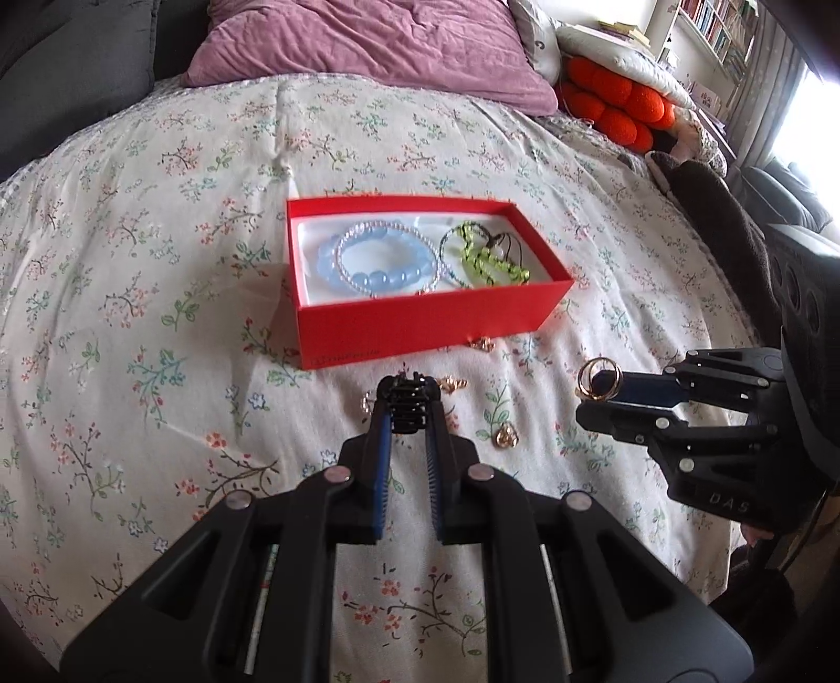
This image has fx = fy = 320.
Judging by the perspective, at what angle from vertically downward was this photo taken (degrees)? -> About 34 deg.
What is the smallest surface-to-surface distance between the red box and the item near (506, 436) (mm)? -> About 57 mm.
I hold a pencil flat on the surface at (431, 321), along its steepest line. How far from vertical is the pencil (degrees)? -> About 5 deg.
